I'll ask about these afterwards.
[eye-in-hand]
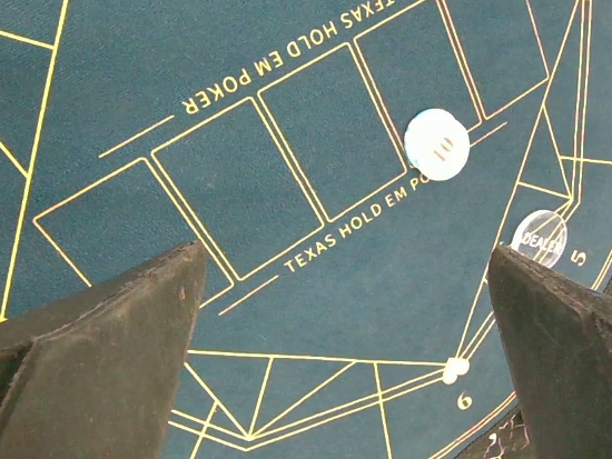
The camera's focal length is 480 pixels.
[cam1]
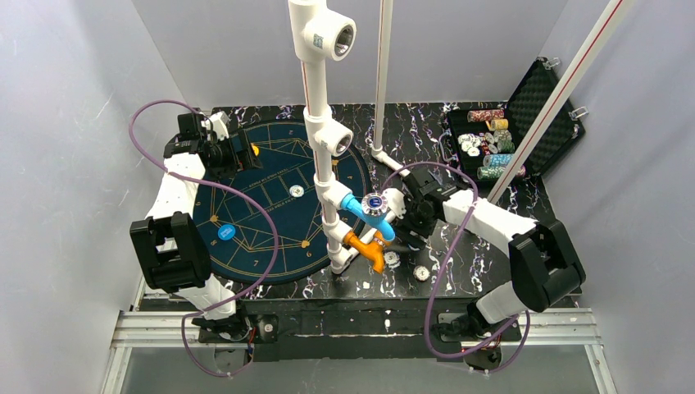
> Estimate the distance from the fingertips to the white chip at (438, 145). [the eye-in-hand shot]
7.0 inches
